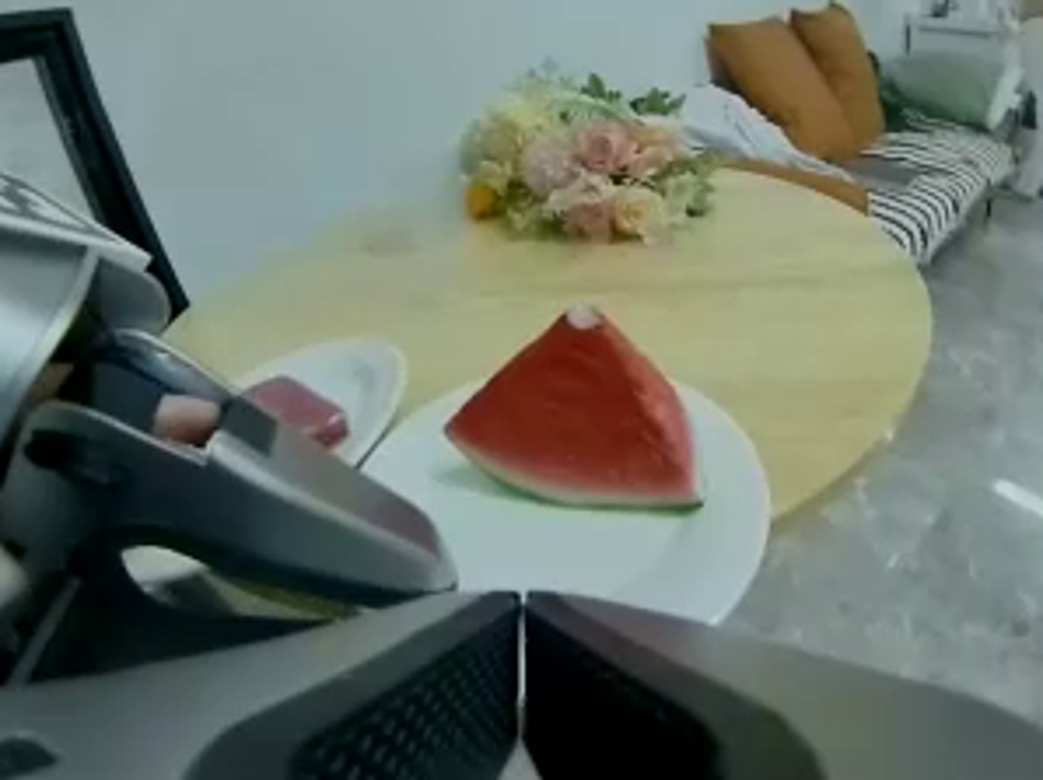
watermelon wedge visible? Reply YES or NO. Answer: YES
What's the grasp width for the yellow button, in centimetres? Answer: I can't spot any yellow button.
